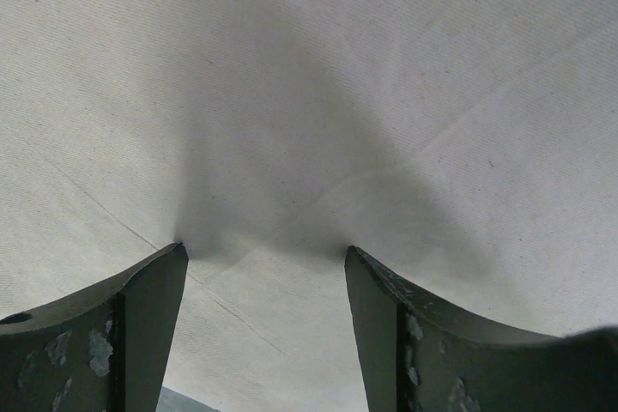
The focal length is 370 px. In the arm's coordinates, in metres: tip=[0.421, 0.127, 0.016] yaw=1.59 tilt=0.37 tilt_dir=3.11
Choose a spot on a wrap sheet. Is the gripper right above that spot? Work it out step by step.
Wrap sheet: at (274, 132)
Going straight down, the gripper lands at: (264, 247)
Gap right in the picture ≈ 0.004 m
Gap up in the picture ≈ 0.049 m
Picture right, in the arm's axes = (cos(yaw), sin(yaw)) = (cos(1.59), sin(1.59)) = (-0.019, 1.000)
Picture up, in the arm's axes = (-sin(yaw), cos(yaw)) = (-1.000, -0.019)
Move = gap right × picture right + gap up × picture up = 0.004 × (-0.019, 1.000) + 0.049 × (-1.000, -0.019) = (-0.049, 0.003) m
Target = tip + move = (0.421, 0.127) + (-0.049, 0.003) = (0.372, 0.130) m
Length of the move = √((-0.049)² + 0.003²) = 0.049 m
Lined up (within 0.02 m)? 0.049 ≥ 0.02, so no
